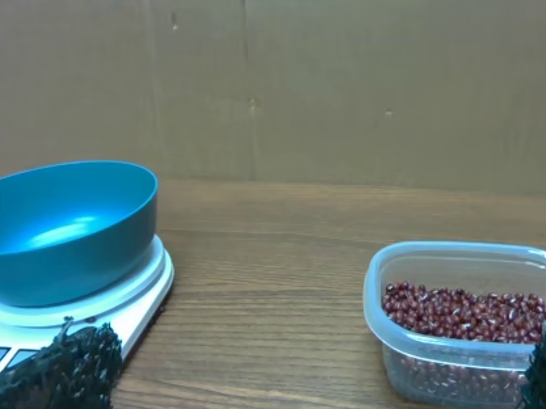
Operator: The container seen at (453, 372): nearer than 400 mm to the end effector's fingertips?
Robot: Yes
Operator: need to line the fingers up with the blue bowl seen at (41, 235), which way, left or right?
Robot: Confirmed: left.
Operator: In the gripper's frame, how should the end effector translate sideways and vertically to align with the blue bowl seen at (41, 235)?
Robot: Shift 27.6 cm to the left and 13.2 cm down.
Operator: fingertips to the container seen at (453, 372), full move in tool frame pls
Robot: The hand-frame displacement from the fingertips to the container seen at (453, 372) is 7.6 cm to the right, 13.7 cm down and 12.0 cm forward.
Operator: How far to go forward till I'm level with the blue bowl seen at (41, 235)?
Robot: Approx. 27.7 cm.
